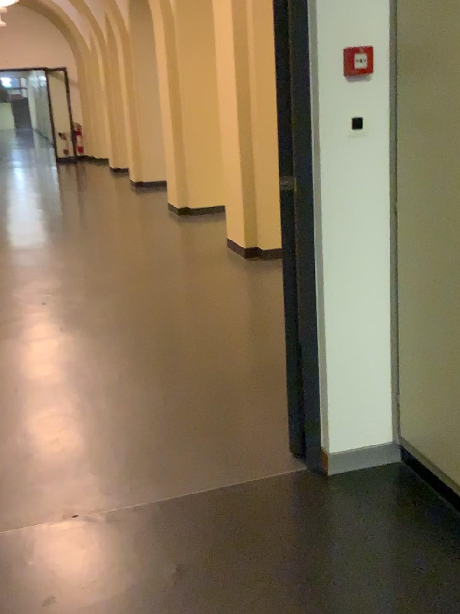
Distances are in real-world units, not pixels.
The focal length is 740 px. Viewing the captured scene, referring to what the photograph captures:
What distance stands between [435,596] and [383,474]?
2.41ft

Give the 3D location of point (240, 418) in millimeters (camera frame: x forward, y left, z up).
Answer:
(3372, -44, -500)

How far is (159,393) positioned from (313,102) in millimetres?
1787

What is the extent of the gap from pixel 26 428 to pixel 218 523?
1.22m

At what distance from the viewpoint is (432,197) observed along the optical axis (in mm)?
2315

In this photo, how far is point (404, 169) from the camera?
8.13ft

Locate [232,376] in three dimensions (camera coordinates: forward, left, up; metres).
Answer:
(3.85, -0.01, -0.36)

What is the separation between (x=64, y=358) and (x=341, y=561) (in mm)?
2347

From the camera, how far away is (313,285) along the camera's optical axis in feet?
8.46

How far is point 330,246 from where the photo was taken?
258 cm

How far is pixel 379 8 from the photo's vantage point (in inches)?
95.1

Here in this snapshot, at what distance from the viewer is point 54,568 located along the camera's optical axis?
92.4 inches

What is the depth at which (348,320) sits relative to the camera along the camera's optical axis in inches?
106

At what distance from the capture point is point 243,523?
254 cm

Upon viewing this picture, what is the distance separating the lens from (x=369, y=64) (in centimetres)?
245

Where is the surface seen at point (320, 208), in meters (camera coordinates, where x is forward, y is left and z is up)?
(2.53, -0.31, 0.34)

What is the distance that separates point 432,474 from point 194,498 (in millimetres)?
845
